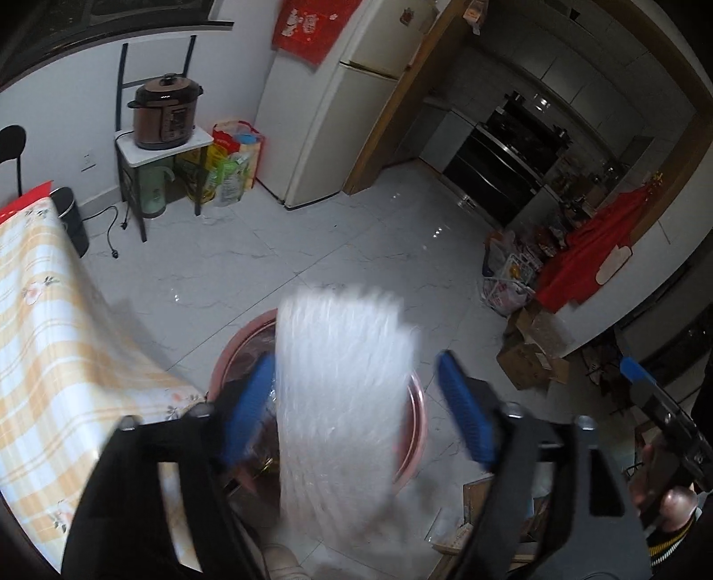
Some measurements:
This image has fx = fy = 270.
lens-to-pixel (410, 463) distance	0.3m
lens-to-pixel (551, 152) distance	2.2m
lens-to-pixel (393, 195) distance	2.1m
lens-to-pixel (484, 251) distance	2.2m
lens-to-pixel (447, 150) distance	2.6m
lens-to-pixel (493, 138) distance	2.2m
depth reading for pixel (527, 101)	2.1m
pixel (484, 251) to pixel (493, 138) straight line	1.2m
